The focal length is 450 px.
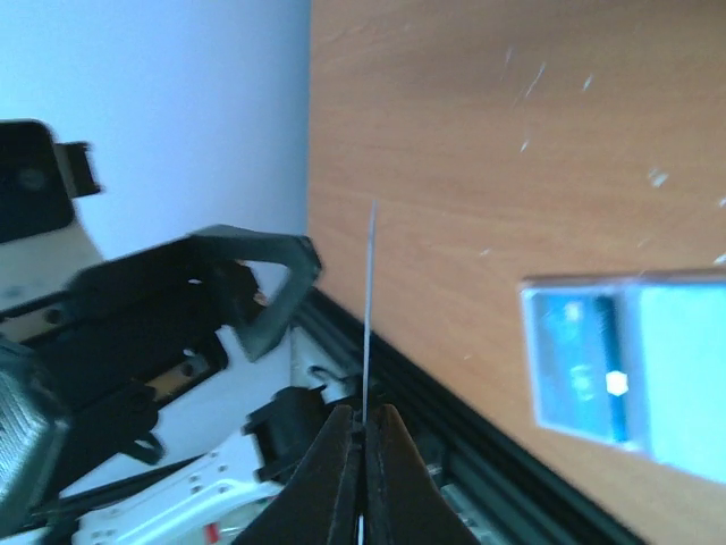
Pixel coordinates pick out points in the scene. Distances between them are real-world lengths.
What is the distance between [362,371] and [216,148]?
36.8 centimetres

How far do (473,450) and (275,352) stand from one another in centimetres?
46.2

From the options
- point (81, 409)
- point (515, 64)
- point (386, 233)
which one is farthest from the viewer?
point (386, 233)

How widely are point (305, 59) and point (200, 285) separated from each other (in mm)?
530

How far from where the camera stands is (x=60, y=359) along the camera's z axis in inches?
6.42

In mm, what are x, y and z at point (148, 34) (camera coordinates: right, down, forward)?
(-266, -292, 545)

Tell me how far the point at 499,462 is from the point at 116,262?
1.047ft

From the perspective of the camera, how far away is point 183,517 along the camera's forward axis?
1.328ft

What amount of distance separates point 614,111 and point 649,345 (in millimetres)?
130

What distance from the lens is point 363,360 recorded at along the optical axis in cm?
52.1

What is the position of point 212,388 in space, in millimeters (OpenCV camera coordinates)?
(-249, 197, 735)

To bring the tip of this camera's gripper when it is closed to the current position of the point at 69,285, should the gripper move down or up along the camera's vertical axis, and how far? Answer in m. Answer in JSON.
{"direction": "up", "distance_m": 0.027}

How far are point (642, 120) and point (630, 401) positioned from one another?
15.5cm

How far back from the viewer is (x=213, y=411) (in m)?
0.749

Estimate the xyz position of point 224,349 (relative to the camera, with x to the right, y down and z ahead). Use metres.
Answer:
(-0.069, 0.039, 0.219)

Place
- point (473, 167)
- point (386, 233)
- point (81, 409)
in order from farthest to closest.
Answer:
point (386, 233) → point (473, 167) → point (81, 409)

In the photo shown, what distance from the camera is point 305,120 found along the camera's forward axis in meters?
0.666

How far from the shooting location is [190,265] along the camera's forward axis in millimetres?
206

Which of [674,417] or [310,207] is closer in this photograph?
[674,417]

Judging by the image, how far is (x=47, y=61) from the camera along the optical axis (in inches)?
20.01

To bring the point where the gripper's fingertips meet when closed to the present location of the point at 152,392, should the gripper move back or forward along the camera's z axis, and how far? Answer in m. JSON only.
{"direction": "forward", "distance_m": 0.083}

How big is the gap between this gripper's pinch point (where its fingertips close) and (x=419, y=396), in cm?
35.4

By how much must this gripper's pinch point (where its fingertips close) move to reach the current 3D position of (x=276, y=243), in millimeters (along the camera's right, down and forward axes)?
(-34, -43, 73)

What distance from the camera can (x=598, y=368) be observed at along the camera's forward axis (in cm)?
26.3

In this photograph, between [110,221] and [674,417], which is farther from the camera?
[110,221]

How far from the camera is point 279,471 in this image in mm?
397
